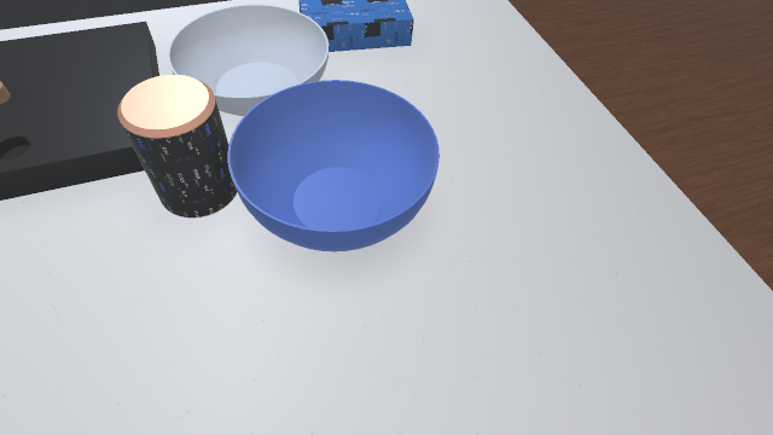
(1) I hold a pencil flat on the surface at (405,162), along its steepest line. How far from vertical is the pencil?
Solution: 41°
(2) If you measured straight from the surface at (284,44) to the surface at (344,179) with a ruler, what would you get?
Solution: 21.1 centimeters
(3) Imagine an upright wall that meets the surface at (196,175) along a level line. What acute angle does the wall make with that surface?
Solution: 0°
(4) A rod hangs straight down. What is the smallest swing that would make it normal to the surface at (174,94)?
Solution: 0°
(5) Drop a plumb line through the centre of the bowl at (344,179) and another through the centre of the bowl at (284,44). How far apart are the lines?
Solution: 18.8 centimeters
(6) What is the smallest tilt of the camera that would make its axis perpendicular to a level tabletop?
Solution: 37°
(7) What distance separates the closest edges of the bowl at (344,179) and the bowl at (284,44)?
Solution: 1.6 centimeters
